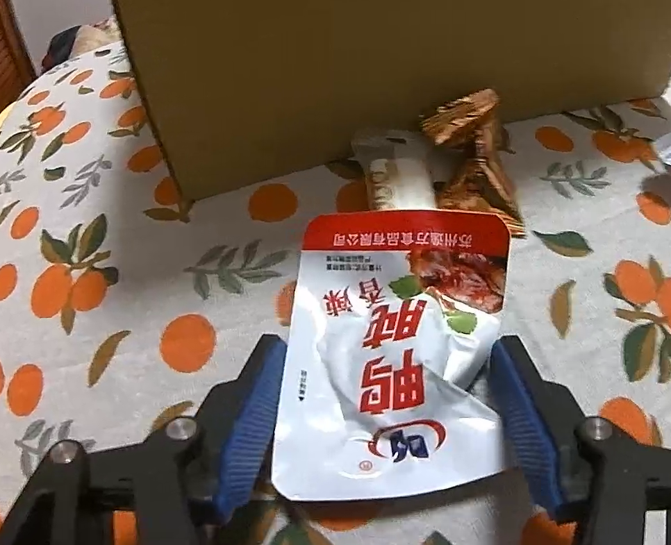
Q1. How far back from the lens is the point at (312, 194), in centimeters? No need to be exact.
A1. ~17 cm

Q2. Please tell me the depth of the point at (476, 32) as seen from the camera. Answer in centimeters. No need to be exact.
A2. ~14 cm

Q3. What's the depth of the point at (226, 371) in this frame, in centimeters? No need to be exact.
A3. ~13 cm

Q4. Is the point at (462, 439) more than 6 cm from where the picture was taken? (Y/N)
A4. Y

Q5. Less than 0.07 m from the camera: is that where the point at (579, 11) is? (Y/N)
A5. N

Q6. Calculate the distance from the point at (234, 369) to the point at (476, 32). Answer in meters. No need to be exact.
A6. ~0.15 m

